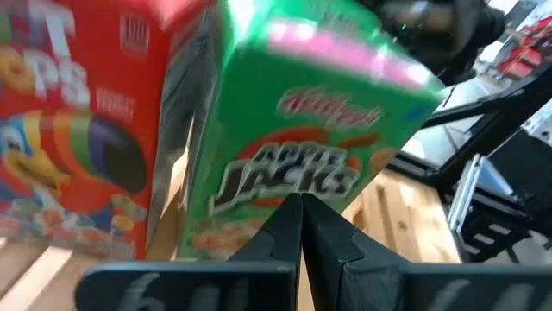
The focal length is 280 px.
Question: How far away does the spot at pixel (111,149) sit from the point where this was shot?
Options: 0.153 m | 0.088 m
Answer: 0.088 m

Question: How far away does the spot at pixel (479,250) sit from the point where this was shot?
Options: 0.660 m | 0.420 m
Answer: 0.660 m

Question: How far away does the spot at pixel (455,48) sit from the point where this was shot?
Options: 0.274 m | 0.179 m
Answer: 0.179 m

Question: How far away does the spot at pixel (367,59) sit from the point where this was shot?
Options: 0.018 m | 0.009 m | 0.038 m | 0.080 m
Answer: 0.080 m

Question: How far away does the spot at pixel (339,93) sit from the point where this was shot?
Options: 0.080 m | 0.045 m
Answer: 0.080 m

Question: How far away does the spot at pixel (336,79) sit from the point where this was shot?
Options: 0.108 m | 0.077 m
Answer: 0.077 m

